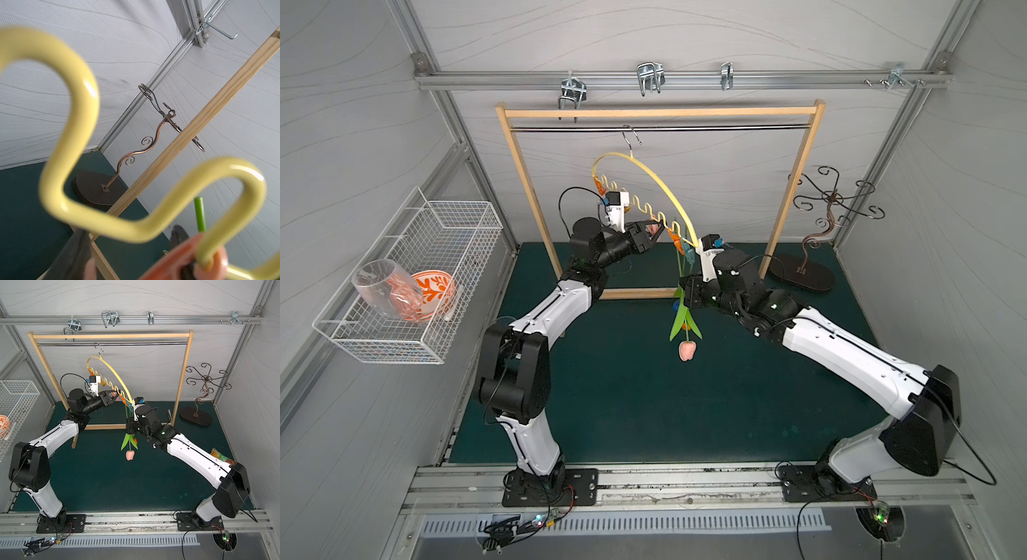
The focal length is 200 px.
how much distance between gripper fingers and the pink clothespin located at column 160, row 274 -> 1.9 centimeters.
